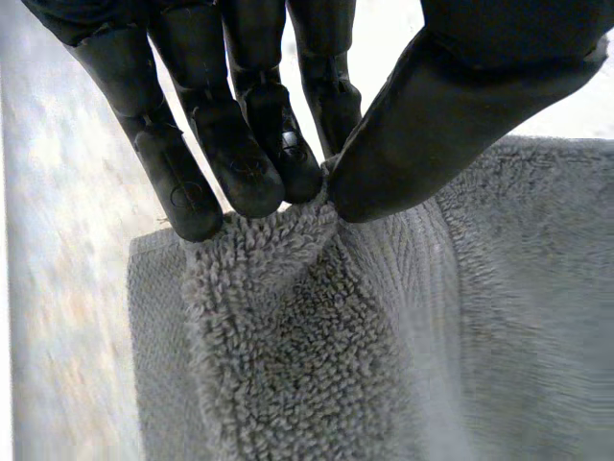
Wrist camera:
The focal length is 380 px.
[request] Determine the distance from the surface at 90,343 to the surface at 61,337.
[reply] 37 millimeters
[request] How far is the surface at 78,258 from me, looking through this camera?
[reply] 511 millimeters
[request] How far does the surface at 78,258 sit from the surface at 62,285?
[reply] 40 millimeters
